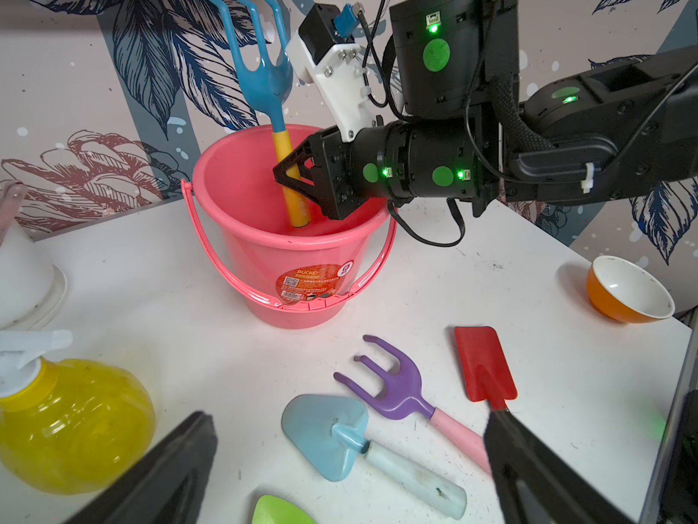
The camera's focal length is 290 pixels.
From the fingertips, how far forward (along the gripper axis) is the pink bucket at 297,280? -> 0.196 metres
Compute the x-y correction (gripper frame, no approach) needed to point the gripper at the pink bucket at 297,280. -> 0.056 metres to the left and 0.070 metres down
